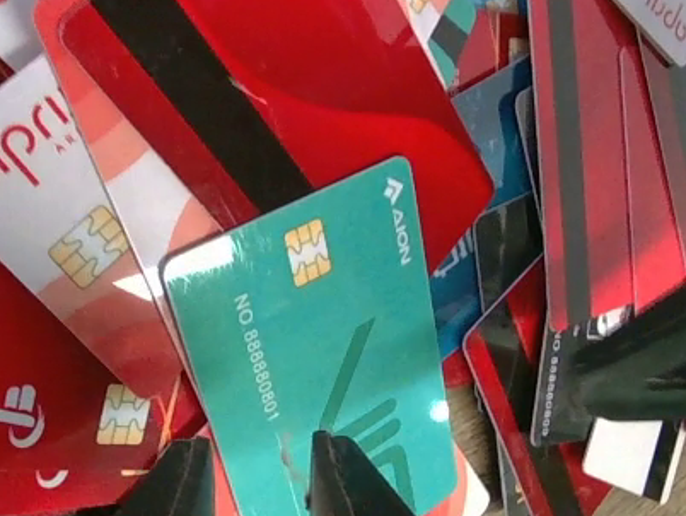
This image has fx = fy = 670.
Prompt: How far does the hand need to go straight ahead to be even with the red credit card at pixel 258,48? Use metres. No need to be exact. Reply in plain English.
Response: Only counting the approach direction, the red credit card at pixel 258,48 is forward of the fingertip plane by 0.04 meters.

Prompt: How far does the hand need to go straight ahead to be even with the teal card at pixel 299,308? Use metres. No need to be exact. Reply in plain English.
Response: Only counting the approach direction, the teal card at pixel 299,308 is forward of the fingertip plane by 0.03 meters.

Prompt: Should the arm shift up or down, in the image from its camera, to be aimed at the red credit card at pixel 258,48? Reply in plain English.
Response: To line up on the red credit card at pixel 258,48, the camera view shows the gripper should go up.

